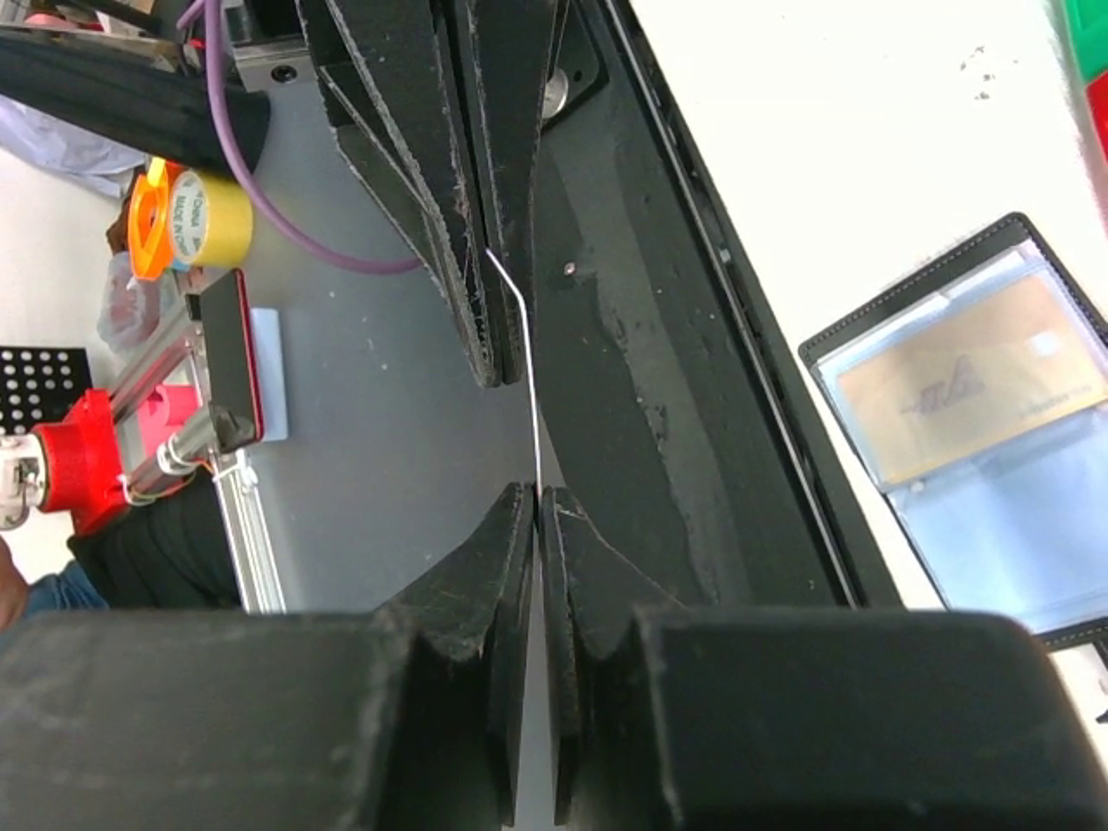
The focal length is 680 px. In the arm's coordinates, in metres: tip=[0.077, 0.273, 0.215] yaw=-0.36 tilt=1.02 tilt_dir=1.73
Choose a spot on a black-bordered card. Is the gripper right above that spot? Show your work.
Black-bordered card: at (972, 433)
Spot straight below the gripper: (839, 441)
Error right in the image ≈ 0.055 m
Error up in the image ≈ 0.007 m
Image right, in the arm's axes = (cos(yaw), sin(yaw)) = (cos(-0.36), sin(-0.36)) = (0.936, -0.352)
Image up, in the arm's axes = (-sin(yaw), cos(yaw)) = (0.352, 0.936)
Move = error right × image right + error up × image up = 0.055 × (0.936, -0.352) + 0.007 × (0.352, 0.936) = (0.054, -0.013) m
Target = tip + move = (0.077, 0.273) + (0.054, -0.013) = (0.131, 0.260) m
Distance to move = √(0.054² + (-0.013)²) = 0.056 m
Lined up (within 0.02 m)? 0.056 ≥ 0.02, so no
